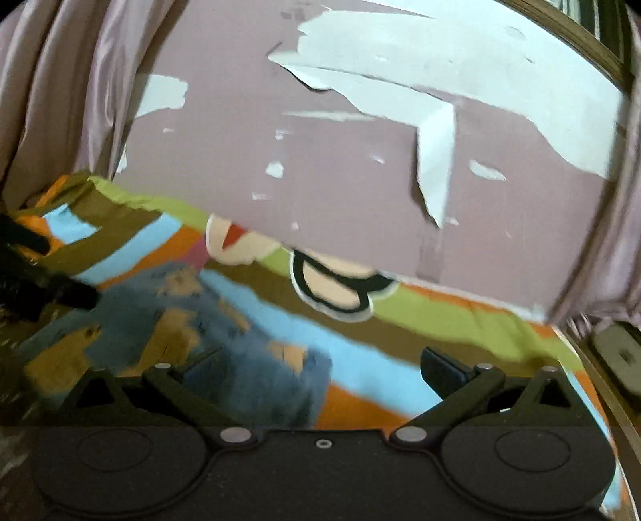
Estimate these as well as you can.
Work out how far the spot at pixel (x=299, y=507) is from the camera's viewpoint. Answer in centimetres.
The spot at pixel (x=299, y=507) sits about 3.7 cm away.

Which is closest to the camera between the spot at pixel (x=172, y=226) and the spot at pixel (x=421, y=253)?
The spot at pixel (x=172, y=226) is nearer the lens.

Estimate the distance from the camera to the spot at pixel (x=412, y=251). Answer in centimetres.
The spot at pixel (x=412, y=251) sits about 47.6 cm away.

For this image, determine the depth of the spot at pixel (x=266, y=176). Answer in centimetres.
45.6 cm or so.

